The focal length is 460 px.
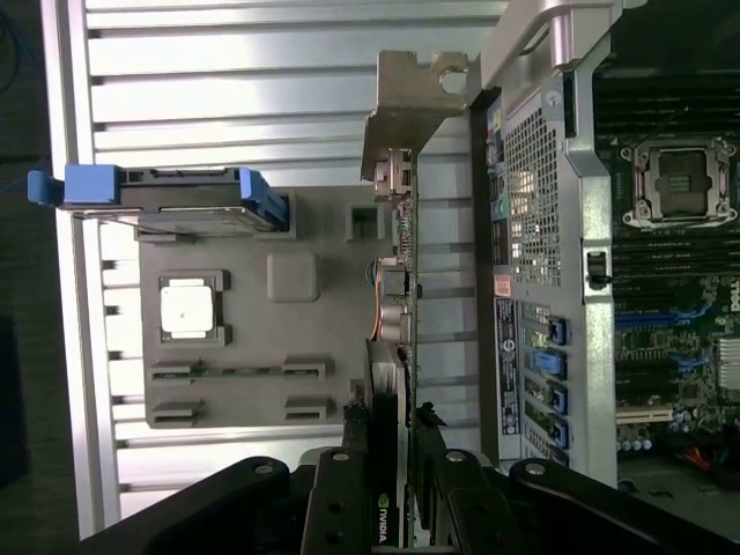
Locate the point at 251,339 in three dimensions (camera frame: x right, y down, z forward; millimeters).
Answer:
(-102, 49, 396)

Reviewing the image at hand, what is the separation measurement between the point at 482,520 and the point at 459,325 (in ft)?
1.10

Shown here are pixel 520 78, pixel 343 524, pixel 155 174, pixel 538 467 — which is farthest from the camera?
pixel 520 78

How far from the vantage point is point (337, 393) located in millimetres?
399

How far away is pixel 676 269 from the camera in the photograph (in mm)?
391

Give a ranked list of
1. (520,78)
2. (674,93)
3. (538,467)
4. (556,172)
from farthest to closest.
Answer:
(674,93), (520,78), (556,172), (538,467)

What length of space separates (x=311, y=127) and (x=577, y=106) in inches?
8.83

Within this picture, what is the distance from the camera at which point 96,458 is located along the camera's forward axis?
40.2 centimetres

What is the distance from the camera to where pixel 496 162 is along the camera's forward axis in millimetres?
367

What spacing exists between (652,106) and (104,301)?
50.3 cm

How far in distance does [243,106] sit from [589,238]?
304 mm

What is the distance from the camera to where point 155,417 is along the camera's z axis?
375 millimetres

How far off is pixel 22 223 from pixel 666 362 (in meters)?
1.58

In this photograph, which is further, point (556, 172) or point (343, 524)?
point (556, 172)

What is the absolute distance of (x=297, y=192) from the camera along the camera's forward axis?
15.51 inches

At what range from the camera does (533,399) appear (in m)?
0.37

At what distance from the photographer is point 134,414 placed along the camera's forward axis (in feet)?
1.32

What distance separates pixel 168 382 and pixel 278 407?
93mm

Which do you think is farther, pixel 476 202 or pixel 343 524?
pixel 476 202

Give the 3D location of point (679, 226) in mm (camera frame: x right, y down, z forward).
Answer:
(268, -49, 389)

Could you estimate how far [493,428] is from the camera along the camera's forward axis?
397 millimetres

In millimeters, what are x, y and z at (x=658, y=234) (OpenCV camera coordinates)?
(250, -42, 389)
